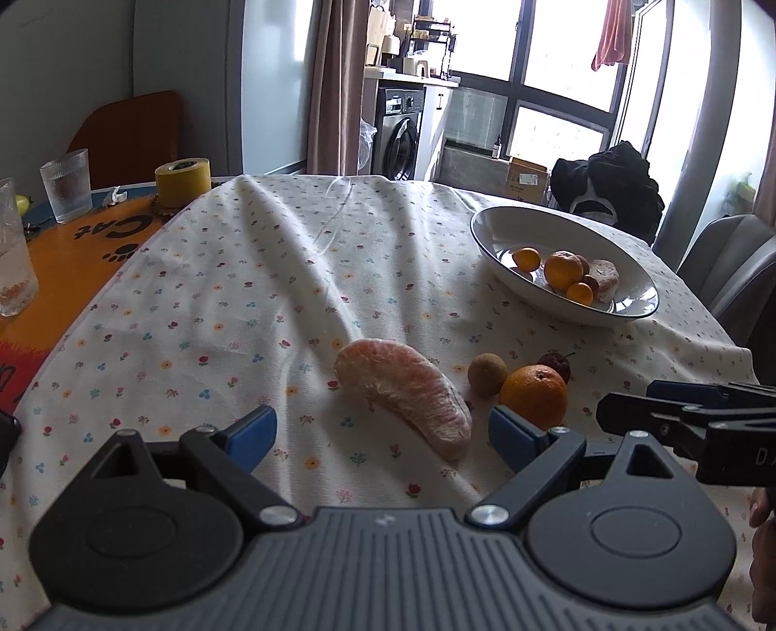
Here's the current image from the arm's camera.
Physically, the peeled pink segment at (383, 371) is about 85mm in length.
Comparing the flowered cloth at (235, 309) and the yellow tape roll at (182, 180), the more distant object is the yellow tape roll.
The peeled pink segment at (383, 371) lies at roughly 199mm from the camera.
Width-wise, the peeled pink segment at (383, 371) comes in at 35mm.
